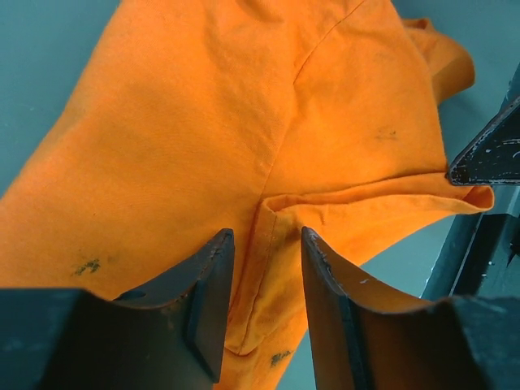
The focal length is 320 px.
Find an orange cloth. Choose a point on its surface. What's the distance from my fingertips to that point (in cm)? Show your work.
Where the fingertips would meet: at (266, 236), depth ≈ 14.9 cm
Orange cloth: at (261, 118), depth ≈ 15.2 cm
Forward = object depth - fingertip depth = 15.2 - 14.9 = 0.3 cm
Right of the fingertips ≈ -0.2 cm
Down from the fingertips ≈ -5.6 cm
Straight-line distance = sqrt(forward^2 + right^2 + down^2) = sqrt(0.3^2 + (-0.2)^2 + (-5.6)^2) = 5.6 cm
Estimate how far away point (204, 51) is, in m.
0.14
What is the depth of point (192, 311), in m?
0.07
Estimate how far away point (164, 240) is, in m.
0.14
